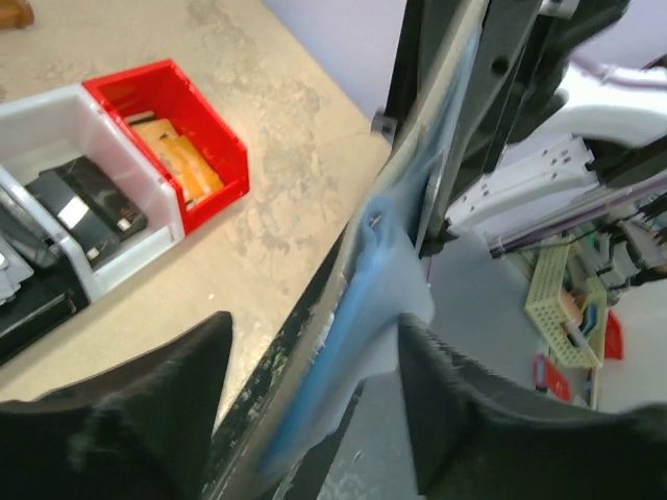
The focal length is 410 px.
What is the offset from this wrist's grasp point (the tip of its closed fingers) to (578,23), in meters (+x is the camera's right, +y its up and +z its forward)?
(0.155, 0.165, 0.096)

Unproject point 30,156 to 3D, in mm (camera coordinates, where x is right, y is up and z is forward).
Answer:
(-318, 100, 414)

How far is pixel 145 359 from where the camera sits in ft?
0.31

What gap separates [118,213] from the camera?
17.39 inches

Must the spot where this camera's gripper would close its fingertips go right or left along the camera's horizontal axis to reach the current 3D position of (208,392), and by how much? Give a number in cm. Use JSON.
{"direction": "left", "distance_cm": 3.0}

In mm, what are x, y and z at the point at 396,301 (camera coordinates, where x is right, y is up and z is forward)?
(18, -15, 129)

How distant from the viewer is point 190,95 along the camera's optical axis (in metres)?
0.49

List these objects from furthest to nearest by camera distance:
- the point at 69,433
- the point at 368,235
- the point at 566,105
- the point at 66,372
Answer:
the point at 66,372 → the point at 566,105 → the point at 368,235 → the point at 69,433

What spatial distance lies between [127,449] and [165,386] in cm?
1.7

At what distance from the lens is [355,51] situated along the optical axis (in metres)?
0.80

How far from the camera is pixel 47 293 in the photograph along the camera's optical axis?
369 mm

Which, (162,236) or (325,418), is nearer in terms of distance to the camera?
(325,418)

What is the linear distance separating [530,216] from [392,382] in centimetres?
51.6

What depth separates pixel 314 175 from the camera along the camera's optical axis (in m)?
0.68

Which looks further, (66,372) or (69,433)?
(66,372)

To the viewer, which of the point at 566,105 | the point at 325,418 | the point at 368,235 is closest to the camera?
the point at 368,235

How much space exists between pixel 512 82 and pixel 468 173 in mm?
49

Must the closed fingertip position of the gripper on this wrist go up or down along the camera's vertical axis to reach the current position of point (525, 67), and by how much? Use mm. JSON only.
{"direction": "up", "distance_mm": 122}

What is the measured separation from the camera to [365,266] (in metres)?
0.10

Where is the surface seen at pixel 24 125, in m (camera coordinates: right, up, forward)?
(-0.297, 0.121, 0.378)

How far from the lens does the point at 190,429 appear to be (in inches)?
4.06

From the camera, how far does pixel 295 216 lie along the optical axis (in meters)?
0.62

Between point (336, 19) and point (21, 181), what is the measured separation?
618mm

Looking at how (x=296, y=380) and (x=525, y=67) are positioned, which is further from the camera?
(x=525, y=67)

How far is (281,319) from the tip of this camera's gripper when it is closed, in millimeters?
407

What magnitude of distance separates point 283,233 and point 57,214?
0.28 meters

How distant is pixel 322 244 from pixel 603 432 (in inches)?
23.64
